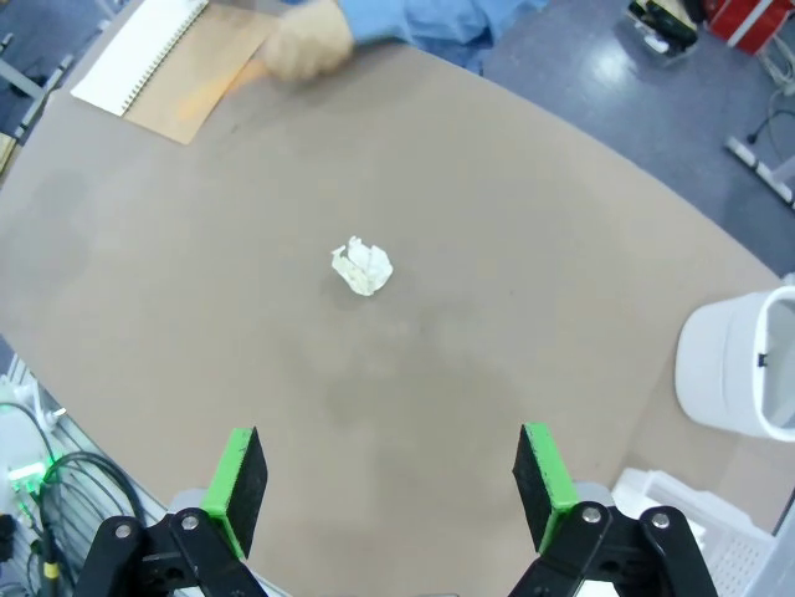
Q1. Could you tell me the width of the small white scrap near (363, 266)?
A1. about 5.2 centimetres

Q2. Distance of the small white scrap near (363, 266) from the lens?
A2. about 42.0 centimetres

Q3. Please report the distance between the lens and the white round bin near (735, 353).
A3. about 30.5 centimetres

